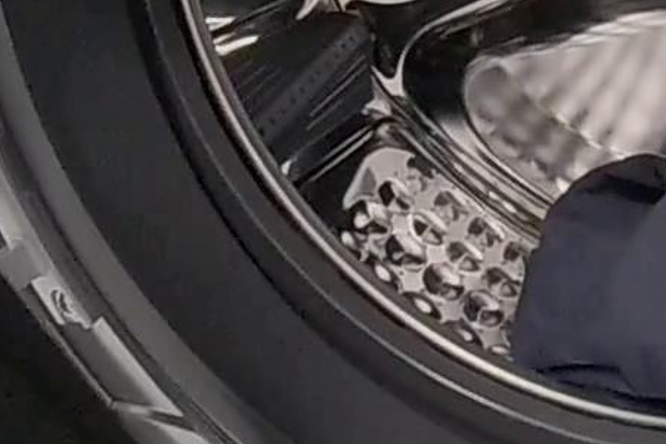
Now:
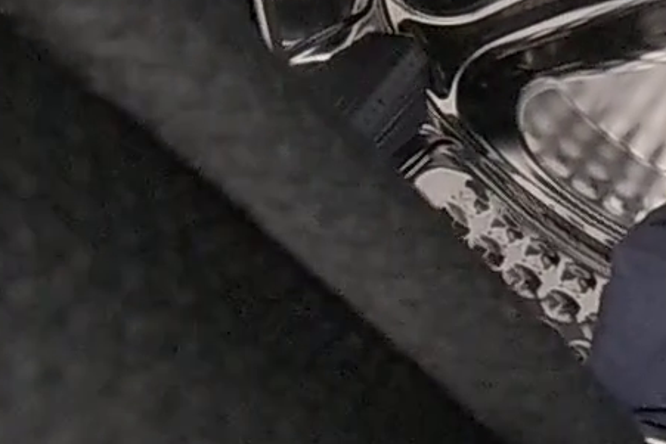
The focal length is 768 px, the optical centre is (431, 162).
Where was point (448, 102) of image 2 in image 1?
[394, 80]
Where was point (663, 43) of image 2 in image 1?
[609, 15]
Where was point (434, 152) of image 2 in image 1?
[378, 130]
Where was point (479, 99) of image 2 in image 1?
[425, 76]
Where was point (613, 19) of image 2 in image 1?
out of view
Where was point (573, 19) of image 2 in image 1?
out of view
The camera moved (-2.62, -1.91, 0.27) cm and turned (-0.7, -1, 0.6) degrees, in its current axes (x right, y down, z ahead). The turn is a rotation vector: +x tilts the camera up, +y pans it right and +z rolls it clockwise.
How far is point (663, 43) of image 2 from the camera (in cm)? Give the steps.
In image 1: (609, 15)
Lens distortion: too large to triangulate
Depth ≈ 41.2 cm
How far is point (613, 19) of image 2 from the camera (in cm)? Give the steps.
In image 1: out of view, so can't triangulate
Depth ≈ 42.0 cm
